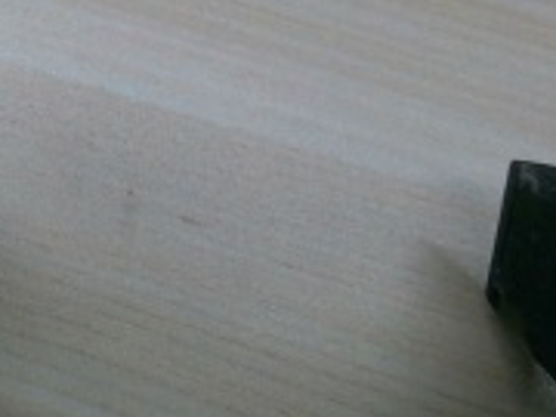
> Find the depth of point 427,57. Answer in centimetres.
The camera is 12.7 cm from point 427,57.
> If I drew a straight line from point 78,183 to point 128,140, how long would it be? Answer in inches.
approx 0.4 in
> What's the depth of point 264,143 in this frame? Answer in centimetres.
Approximately 11.4 cm.
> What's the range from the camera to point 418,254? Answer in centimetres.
It's 11.2 cm away.
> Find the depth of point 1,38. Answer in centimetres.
The depth is 11.3 cm.
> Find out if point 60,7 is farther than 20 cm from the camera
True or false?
false
